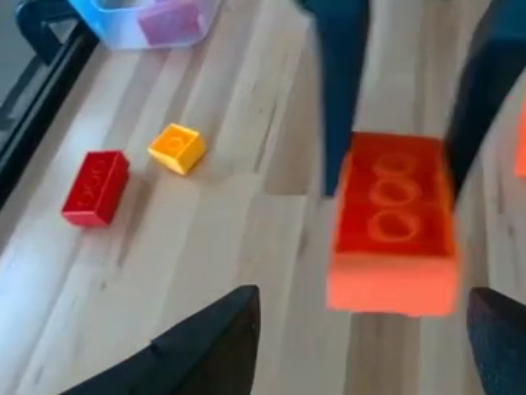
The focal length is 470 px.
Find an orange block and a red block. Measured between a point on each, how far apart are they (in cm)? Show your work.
Orange block: pixel (395, 260), depth ≈ 10.5 cm
Red block: pixel (95, 196), depth ≈ 37.7 cm
Offset in the image plane ≈ 20.5 cm
Depth offset = 37.7 - 10.5 = 27.2 cm
Distance = √(offset in the image plane² + depth offset²) = √(20.5² + 27.2²) = 34.1 cm
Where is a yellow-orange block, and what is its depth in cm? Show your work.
Location: (178, 146)
Opposite edges: (164, 164), (194, 130)
Size in the image = √((194 - 164)² + (164 - 130)²) = 45 px
True size ≈ 3.8 cm
Distance from the camera = focal length × true size / size in the image = 470 × 3.8 / 45 = 39.7 cm
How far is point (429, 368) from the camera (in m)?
0.28
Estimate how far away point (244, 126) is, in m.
0.42
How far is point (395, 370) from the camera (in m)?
0.29
